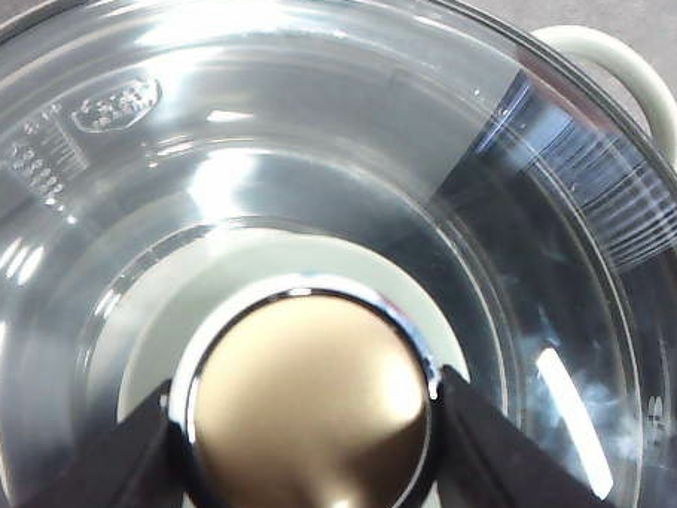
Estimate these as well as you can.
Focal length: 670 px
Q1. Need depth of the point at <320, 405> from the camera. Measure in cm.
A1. 10.8 cm.

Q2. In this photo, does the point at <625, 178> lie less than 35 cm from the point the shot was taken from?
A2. Yes.

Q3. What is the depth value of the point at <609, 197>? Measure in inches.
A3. 7.8 in.

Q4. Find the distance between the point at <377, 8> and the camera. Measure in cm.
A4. 18.9 cm.

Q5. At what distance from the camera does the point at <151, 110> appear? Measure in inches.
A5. 7.8 in.

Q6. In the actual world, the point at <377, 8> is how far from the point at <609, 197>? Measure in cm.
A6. 8.7 cm.

